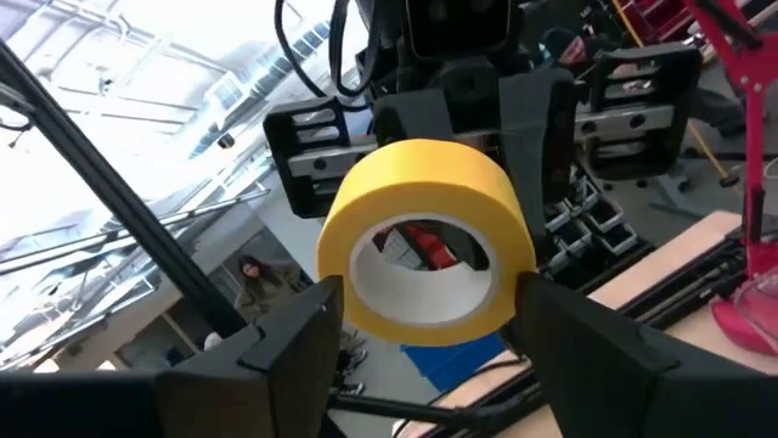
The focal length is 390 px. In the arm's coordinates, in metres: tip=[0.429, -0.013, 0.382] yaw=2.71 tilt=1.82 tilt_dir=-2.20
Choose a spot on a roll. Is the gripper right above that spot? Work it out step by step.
Roll: pixel (424, 208)
Going straight down, the gripper lands at: (427, 287)
Offset right in the picture ~ 0.013 m
Offset up in the picture ~ -0.011 m (as if seen from straight overhead; perspective puts the point's pixel above the landing spot)
Picture right, in the arm's axes = (cos(yaw), sin(yaw)) = (cos(2.71), sin(2.71)) = (-0.908, 0.418)
Picture up, in the arm's axes = (-sin(yaw), cos(yaw)) = (-0.418, -0.908)
Move = offset right * picture right + offset up * picture up = 0.013 * (-0.908, 0.418) + (-0.011) * (-0.418, -0.908) = (-0.007, 0.015) m
Goal = tip + move = (0.429, -0.013) + (-0.007, 0.015) = (0.422, 0.002) m
Distance to move = sqrt((-0.007)**2 + 0.015**2) = 0.017 m
Lined up (within 0.02 m)? 0.017 < 0.02, so yes
